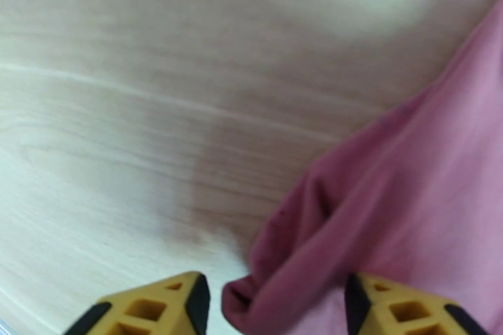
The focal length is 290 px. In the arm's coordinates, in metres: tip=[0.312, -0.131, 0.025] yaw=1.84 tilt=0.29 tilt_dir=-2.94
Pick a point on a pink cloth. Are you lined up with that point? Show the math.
Pink cloth: at (429, 201)
Going straight down, the gripper lands at: (280, 287)
Offset right in the picture ≈ 0.053 m
Offset up in the picture ≈ 0.028 m
Picture right, in the arm's axes = (cos(yaw), sin(yaw)) = (cos(1.84), sin(1.84)) = (-0.266, 0.964)
Picture up, in the arm's axes = (-sin(yaw), cos(yaw)) = (-0.964, -0.266)
Move = offset right × picture right + offset up × picture up = 0.053 × (-0.266, 0.964) + 0.028 × (-0.964, -0.266) = (-0.041, 0.044) m
Target = tip + move = (0.312, -0.131) + (-0.041, 0.044) = (0.271, -0.087) m
Distance to move = √((-0.041)² + 0.044²) = 0.060 m
Lined up (within 0.02 m)? 0.060 ≥ 0.02, so no
